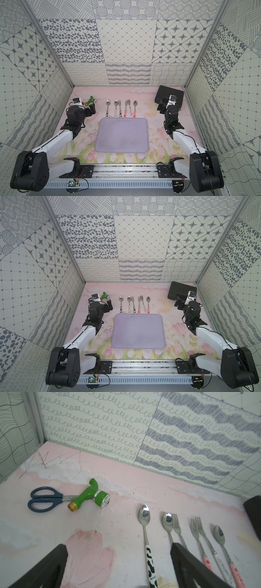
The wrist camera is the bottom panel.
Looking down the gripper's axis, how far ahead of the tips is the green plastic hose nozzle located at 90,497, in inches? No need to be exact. 8 inches
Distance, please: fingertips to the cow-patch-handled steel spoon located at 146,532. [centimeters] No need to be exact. 22 centimeters
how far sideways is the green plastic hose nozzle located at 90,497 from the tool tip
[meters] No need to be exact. left: 0.08 meters
